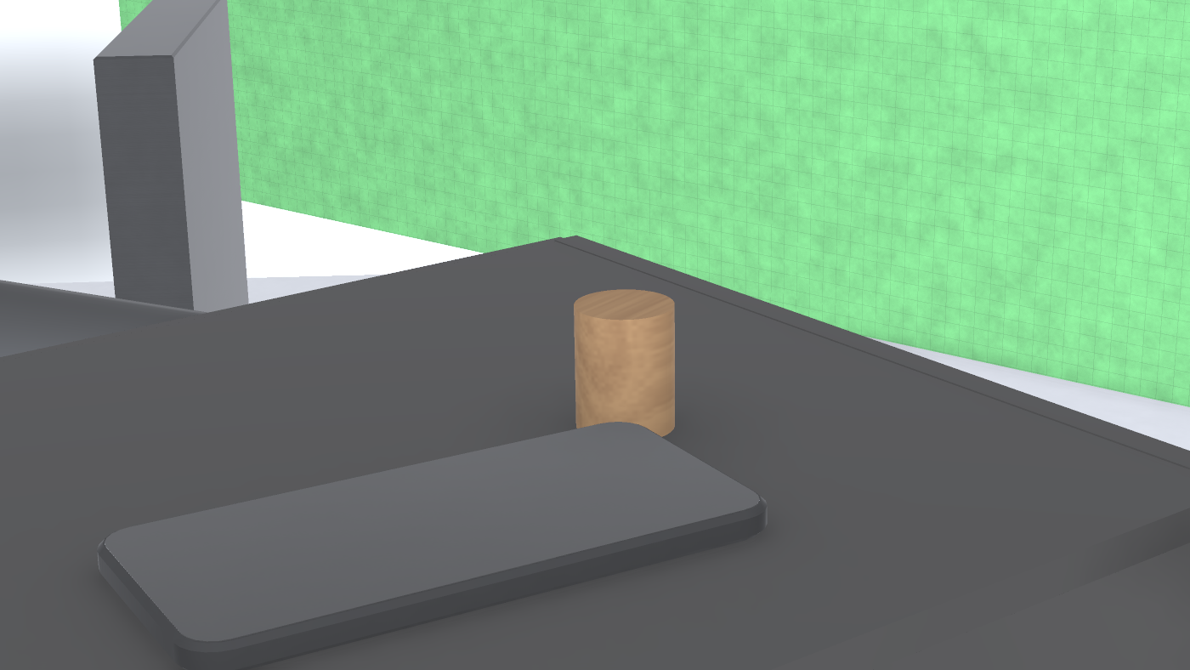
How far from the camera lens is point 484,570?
1.614 feet

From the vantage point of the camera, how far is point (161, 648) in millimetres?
474

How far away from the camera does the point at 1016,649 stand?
63.4cm

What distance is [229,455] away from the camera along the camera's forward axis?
58.7 cm

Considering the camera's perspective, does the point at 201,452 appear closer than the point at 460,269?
Yes

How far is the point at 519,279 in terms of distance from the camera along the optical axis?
745mm

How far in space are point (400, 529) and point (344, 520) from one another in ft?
0.051

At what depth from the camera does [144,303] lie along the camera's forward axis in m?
0.844

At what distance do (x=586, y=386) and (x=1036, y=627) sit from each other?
158mm

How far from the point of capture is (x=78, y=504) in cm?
55.5

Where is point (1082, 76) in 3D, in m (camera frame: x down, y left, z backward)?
(-0.549, -1.037, -4.421)

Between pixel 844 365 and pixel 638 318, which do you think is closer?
pixel 638 318

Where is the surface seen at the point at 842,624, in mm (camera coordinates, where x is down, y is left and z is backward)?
(67, -57, -480)

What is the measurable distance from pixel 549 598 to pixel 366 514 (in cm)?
5.7

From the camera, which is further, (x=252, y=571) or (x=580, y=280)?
(x=580, y=280)

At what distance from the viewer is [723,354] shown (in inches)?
26.12

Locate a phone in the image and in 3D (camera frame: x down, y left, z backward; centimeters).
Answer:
(420,543), at (5.1, 4.3, -50.7)

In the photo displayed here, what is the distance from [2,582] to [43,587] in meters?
0.011
